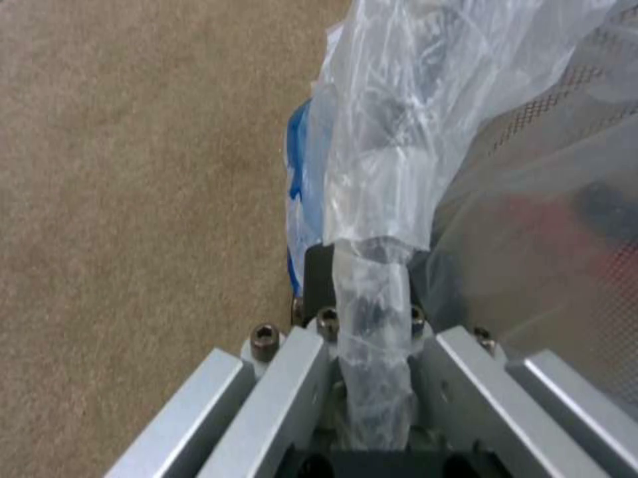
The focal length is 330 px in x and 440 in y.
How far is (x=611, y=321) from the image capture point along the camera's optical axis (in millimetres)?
201

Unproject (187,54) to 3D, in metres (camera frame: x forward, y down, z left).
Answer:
(0.393, -0.174, 0.161)

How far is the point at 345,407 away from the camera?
9.6 centimetres

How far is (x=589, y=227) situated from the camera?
20.5 cm

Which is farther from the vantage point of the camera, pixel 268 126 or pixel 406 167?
pixel 268 126

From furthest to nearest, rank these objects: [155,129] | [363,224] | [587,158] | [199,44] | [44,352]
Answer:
[199,44], [155,129], [44,352], [587,158], [363,224]

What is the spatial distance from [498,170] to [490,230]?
4.0 cm

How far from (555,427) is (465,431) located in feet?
0.068

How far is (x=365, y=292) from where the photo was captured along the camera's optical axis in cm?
9.0

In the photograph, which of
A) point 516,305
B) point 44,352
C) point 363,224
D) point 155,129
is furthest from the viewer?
point 155,129

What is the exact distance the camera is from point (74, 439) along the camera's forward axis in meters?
0.280

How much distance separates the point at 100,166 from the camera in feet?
1.115

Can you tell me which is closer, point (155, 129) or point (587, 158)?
point (587, 158)

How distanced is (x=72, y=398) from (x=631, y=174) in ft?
1.426

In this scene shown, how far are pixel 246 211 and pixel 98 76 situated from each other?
0.208 meters

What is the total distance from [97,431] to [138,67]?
0.298 metres

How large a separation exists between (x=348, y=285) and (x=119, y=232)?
0.319 m

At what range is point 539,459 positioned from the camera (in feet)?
0.193

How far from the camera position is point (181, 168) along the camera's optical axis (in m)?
0.357

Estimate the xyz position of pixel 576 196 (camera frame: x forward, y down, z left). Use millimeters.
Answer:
(203, -22, -165)

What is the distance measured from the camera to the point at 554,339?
0.749 feet

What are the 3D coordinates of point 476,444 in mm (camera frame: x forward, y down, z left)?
(76, 36, -38)

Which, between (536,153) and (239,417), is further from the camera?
(536,153)
